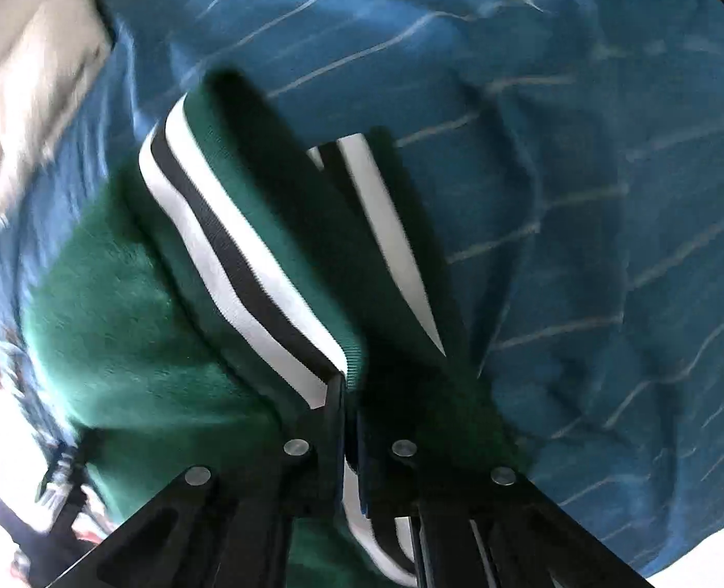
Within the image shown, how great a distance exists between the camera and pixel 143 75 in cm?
20.6

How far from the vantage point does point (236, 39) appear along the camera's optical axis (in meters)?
0.18

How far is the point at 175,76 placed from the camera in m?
0.20

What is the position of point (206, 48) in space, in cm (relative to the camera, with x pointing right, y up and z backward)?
(-13.0, 21.0, -18.7)

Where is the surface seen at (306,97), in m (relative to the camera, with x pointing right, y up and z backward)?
(-0.034, 0.126, -0.175)

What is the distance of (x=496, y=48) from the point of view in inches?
4.66

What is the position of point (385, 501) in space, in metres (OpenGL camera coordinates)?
(0.006, -0.047, -0.061)

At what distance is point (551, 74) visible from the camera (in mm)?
113

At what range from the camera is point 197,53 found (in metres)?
0.19

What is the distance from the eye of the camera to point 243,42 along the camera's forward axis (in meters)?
0.18

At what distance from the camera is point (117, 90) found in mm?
216

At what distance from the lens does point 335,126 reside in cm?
17.1
